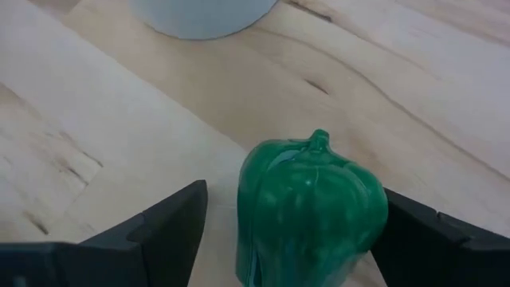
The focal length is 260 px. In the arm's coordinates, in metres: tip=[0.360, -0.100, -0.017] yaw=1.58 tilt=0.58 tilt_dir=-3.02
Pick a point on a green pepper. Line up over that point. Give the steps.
Green pepper: pixel (307, 211)
Where the gripper would land: (281, 189)
Error right in the image ≈ 0.006 m
Error up in the image ≈ -0.008 m
Image right, in the arm's axes = (cos(yaw), sin(yaw)) = (cos(1.58), sin(1.58)) = (-0.009, 1.000)
Image up, in the arm's axes = (-sin(yaw), cos(yaw)) = (-1.000, -0.009)
Move = error right · image right + error up · image up = 0.006 · (-0.009, 1.000) + (-0.008) · (-1.000, -0.009) = (0.008, 0.006) m
Target = tip + move = (0.360, -0.100) + (0.008, 0.006) = (0.368, -0.094) m
Distance to move = √(0.008² + 0.006²) = 0.010 m
Already lined up (within 0.02 m)? 0.010 < 0.02, so yes
